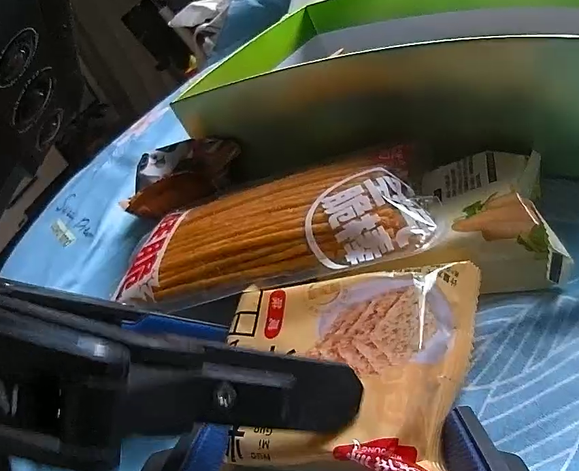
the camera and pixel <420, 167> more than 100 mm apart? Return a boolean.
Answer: true
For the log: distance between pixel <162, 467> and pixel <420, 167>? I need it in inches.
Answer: roughly 6.0 in
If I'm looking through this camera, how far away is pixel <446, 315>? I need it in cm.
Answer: It's about 11.3 cm away.
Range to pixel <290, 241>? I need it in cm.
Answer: Pixel <290, 241> sits about 15.7 cm away.
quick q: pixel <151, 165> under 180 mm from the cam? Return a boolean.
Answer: false
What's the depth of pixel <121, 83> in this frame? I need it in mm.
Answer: Approximately 2235 mm.
